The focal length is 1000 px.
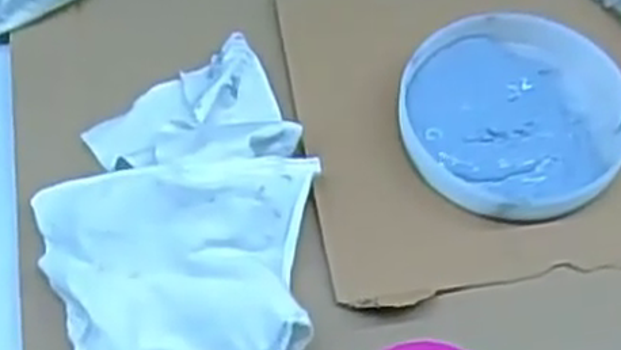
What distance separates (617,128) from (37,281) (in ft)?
0.838

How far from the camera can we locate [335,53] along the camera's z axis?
468 millimetres

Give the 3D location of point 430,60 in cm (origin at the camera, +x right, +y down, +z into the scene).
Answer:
(5.4, -5.2, 45.4)

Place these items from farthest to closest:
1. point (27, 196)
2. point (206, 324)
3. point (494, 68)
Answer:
point (494, 68) → point (27, 196) → point (206, 324)

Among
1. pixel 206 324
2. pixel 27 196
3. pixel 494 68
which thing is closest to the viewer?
pixel 206 324

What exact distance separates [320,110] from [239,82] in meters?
0.039

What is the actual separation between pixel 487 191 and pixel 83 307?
0.559 ft

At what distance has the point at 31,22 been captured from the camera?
467 mm

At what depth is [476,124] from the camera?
1.446 feet

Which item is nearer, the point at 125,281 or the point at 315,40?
the point at 125,281

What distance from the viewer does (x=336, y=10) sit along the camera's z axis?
481 mm

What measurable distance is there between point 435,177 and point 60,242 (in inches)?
6.18

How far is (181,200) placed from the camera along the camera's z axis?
1.307ft

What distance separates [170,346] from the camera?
374 millimetres

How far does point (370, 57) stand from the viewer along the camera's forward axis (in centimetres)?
46.9

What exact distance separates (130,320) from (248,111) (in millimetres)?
116

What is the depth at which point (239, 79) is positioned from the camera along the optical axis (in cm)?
45.1

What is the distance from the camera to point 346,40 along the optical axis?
473 mm

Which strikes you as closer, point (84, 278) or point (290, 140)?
point (84, 278)

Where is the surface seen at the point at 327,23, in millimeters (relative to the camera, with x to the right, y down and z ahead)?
(8, -72, 477)

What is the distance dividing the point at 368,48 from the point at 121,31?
0.115m

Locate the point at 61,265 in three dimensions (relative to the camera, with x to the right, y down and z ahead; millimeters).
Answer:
(-96, 35, 388)

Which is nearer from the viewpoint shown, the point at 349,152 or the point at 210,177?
the point at 210,177
